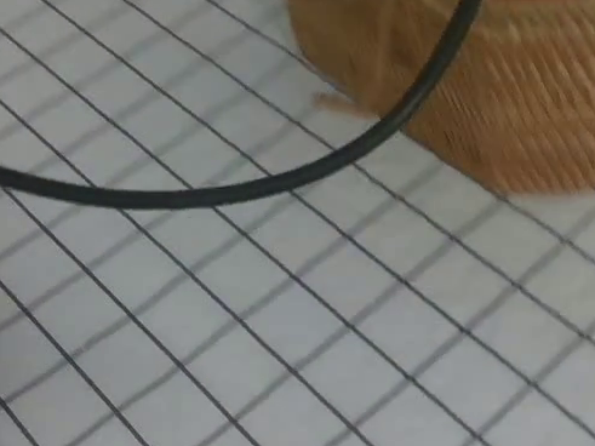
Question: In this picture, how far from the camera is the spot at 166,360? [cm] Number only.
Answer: 59.7

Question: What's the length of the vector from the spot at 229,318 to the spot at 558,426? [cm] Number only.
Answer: 18.9

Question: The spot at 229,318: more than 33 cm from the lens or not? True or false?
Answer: true

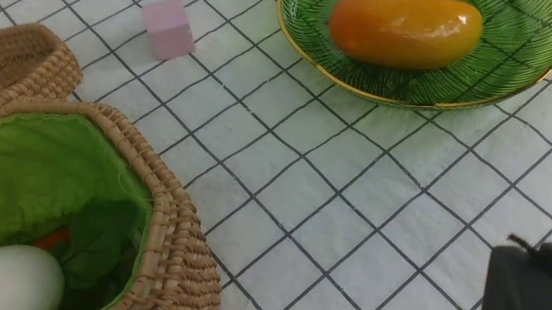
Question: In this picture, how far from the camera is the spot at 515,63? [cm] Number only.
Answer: 50.1

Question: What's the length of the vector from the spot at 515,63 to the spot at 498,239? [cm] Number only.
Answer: 16.3

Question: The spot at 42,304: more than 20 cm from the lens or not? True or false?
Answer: true

